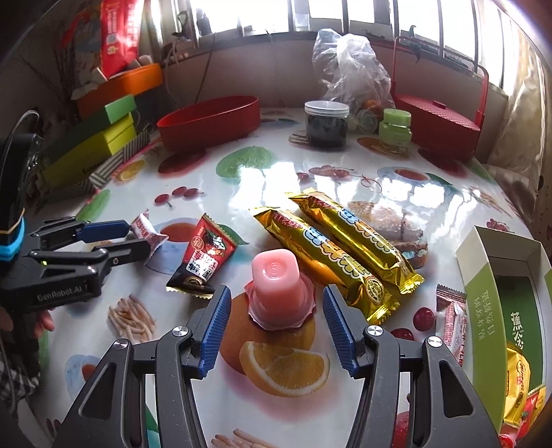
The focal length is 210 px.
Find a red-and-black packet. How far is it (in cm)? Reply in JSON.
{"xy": [204, 257], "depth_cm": 14.5}
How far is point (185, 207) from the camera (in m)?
0.221
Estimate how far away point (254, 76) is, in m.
0.457
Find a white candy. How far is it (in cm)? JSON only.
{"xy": [148, 229], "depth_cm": 17.4}
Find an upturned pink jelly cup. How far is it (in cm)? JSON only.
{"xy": [276, 289], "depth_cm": 10.5}
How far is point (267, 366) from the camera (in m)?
0.111
